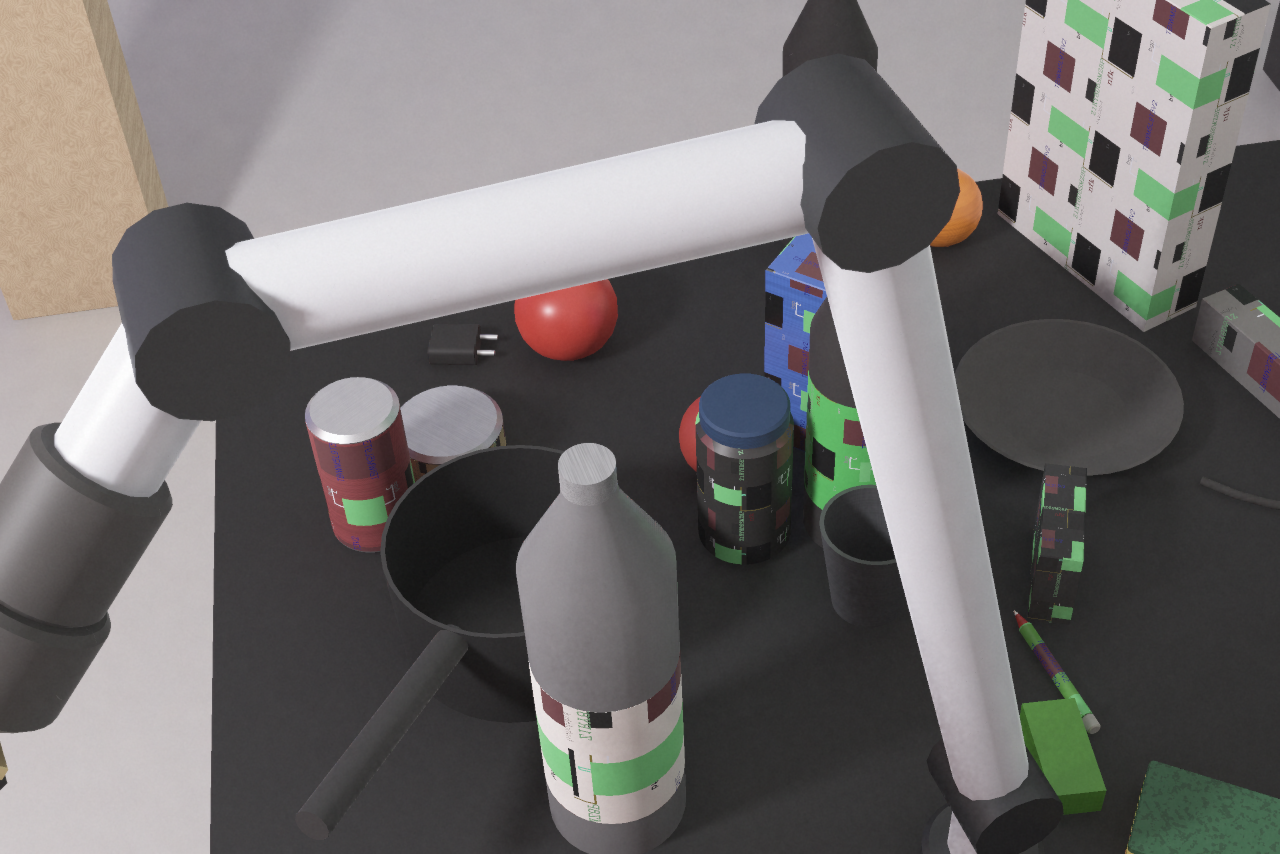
What's the additional depth of the spot at (x=146, y=85) compared with the pen near (x=1056, y=672)? (Unit: m) Digits only.
=> 1.77
The cup near (x=862, y=539) — depth? (Unit: m) Digits only.
=> 1.20
what is distance of the can near (x=450, y=425) to the camera
(Unit: m) Digits only.
=> 1.30
distance from camera to the spot at (x=141, y=275)? (Unit: m) Digits only.
=> 0.61
Tell me if the spot at (x=1111, y=330) is farther away than the box near (x=1057, y=544).
=> Yes.
Give the depth of the spot at (x=1019, y=330) relative to the camera. (Unit: m) Digits only.
=> 1.37
What is the depth value of the spot at (x=995, y=366)? (Unit: m) Digits only.
=> 1.35
the camera and the spot at (x=510, y=567) less than 0.82 m apart?
=> No.
